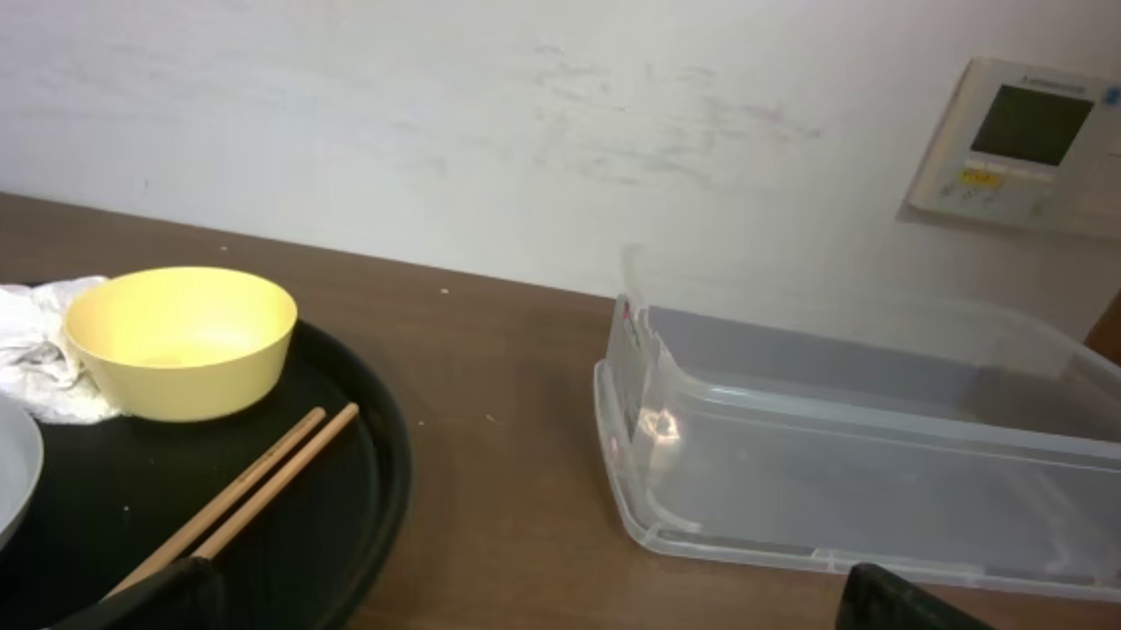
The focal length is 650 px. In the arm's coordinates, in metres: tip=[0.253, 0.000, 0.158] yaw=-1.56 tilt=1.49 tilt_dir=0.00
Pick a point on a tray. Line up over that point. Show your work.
Tray: at (136, 471)
Where the gripper would land: below the image
Error right in the image ≈ -0.174 m
Error up in the image ≈ 0.186 m
Image right, in the arm's axes = (cos(yaw), sin(yaw)) = (cos(-1.56), sin(-1.56)) = (0.011, -1.000)
Image up, in the arm's axes = (-sin(yaw), cos(yaw)) = (1.000, 0.011)
Move = error right × image right + error up × image up = -0.174 × (0.011, -1.000) + 0.186 × (1.000, 0.011) = (0.184, 0.176) m
Goal = tip + move = (0.253, 0.000) + (0.184, 0.176) = (0.437, 0.176) m
Length of the move = √(0.184² + 0.176²) = 0.255 m
Already lined up (within 0.02 m)? 0.255 ≥ 0.02, so no
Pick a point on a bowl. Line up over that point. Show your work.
Bowl: at (180, 329)
Where the gripper would land: below the image
Error right in the image ≈ -0.203 m
Error up in the image ≈ 0.298 m
Image right, in the arm's axes = (cos(yaw), sin(yaw)) = (cos(-1.56), sin(-1.56)) = (0.011, -1.000)
Image up, in the arm's axes = (-sin(yaw), cos(yaw)) = (1.000, 0.011)
Move = error right × image right + error up × image up = -0.203 × (0.011, -1.000) + 0.298 × (1.000, 0.011) = (0.296, 0.206) m
Goal = tip + move = (0.253, 0.000) + (0.296, 0.206) = (0.549, 0.206) m
Length of the move = √(0.296² + 0.206²) = 0.361 m
Already lined up (within 0.02 m)? 0.361 ≥ 0.02, so no
